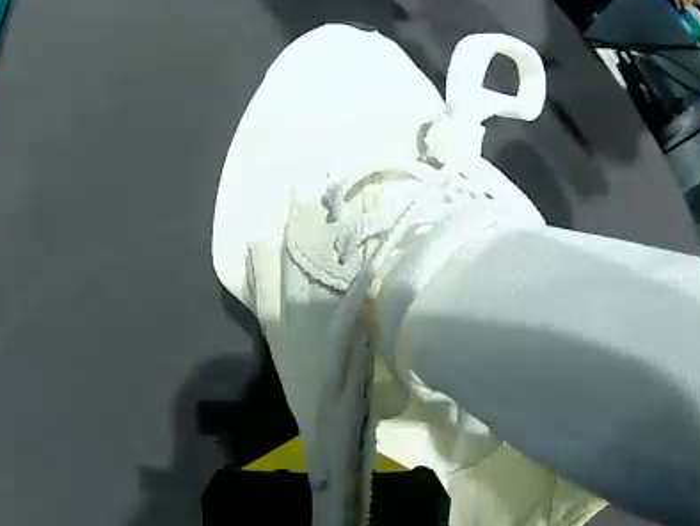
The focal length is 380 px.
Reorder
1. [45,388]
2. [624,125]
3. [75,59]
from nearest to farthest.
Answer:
1. [45,388]
2. [75,59]
3. [624,125]

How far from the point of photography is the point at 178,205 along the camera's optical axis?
8.03 inches

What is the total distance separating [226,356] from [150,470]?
0.273 ft

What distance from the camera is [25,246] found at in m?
0.183

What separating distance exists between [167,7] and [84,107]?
0.382 ft

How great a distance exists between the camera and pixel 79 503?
0.494 ft

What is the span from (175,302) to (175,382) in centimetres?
4.4

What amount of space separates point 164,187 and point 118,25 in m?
0.189

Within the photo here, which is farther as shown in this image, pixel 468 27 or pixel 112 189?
pixel 468 27

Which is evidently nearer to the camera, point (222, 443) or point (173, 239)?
point (222, 443)

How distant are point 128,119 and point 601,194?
0.356 metres

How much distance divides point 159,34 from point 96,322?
22.6 centimetres

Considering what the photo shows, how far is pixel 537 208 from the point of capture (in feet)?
0.777

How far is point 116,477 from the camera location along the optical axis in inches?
6.33

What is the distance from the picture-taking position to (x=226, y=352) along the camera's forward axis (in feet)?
0.620

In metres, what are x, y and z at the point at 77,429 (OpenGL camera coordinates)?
(-0.163, -0.094, -0.164)

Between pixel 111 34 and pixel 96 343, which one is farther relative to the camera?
pixel 111 34

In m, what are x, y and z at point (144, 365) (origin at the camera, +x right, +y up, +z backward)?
(-0.114, -0.054, -0.180)

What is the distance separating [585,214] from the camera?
243 mm

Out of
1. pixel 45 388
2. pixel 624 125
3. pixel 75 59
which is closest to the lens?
pixel 45 388

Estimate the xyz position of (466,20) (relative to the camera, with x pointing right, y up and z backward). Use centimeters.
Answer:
(10.4, 22.2, -27.7)

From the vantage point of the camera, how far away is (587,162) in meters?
0.257

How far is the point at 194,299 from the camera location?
193 millimetres
